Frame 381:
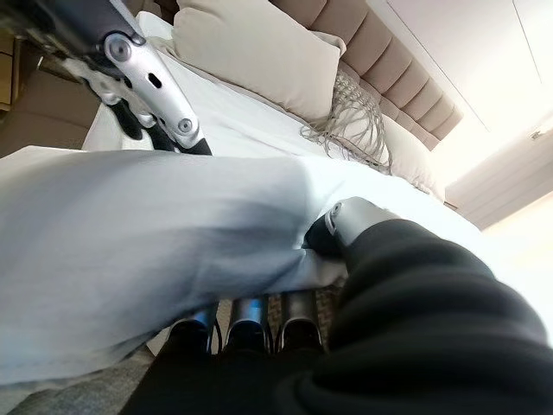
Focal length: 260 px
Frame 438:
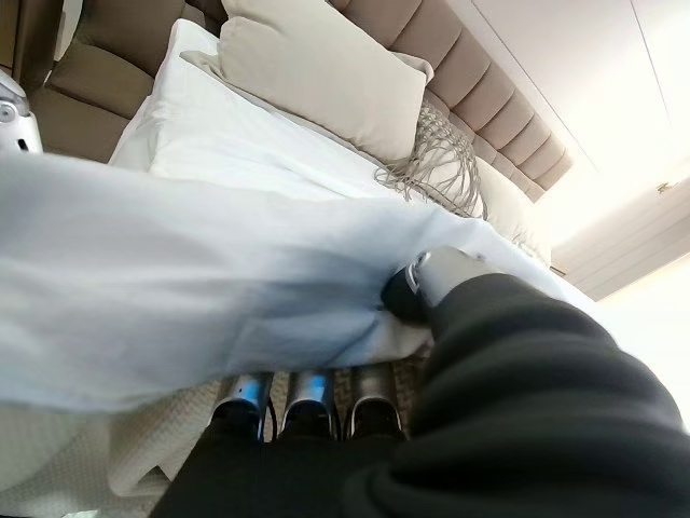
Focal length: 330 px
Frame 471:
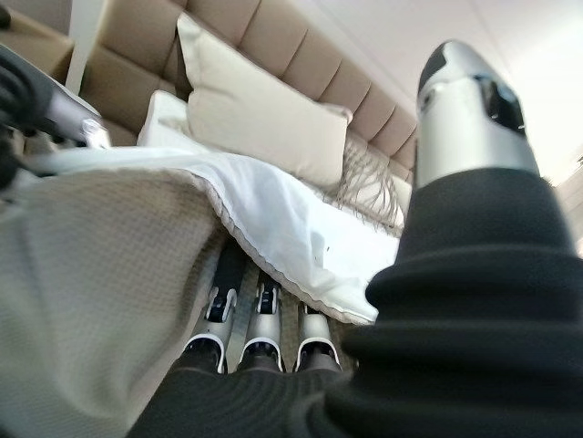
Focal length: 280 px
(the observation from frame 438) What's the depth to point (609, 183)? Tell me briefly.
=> The camera sees point (609, 183) at a depth of 2.03m.
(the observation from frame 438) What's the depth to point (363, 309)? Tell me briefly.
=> The z-distance from the camera to point (363, 309) is 0.10m.
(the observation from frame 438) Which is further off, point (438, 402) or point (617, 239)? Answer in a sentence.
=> Looking at point (438, 402) and point (617, 239), the one further back is point (617, 239).
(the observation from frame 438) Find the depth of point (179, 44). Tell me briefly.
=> Point (179, 44) is at a depth of 0.65m.
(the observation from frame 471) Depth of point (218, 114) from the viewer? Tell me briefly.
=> Measured from the camera, point (218, 114) is 0.75m away.
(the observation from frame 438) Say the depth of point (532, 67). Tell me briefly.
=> Point (532, 67) appears at a camera distance of 1.34m.
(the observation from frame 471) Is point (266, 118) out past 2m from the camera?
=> No
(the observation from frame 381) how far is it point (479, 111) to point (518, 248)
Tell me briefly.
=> As the crow flies, point (479, 111) to point (518, 248) is 1.16m.
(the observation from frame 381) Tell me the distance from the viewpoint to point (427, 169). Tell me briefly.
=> Point (427, 169) appears at a camera distance of 1.30m.
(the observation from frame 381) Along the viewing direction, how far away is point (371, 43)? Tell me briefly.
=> In camera coordinates, point (371, 43) has a depth of 1.12m.
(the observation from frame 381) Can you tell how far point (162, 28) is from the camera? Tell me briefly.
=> The distance from the camera to point (162, 28) is 0.71m.
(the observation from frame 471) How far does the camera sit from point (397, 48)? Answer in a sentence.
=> The distance between the camera and point (397, 48) comes out to 1.23m.
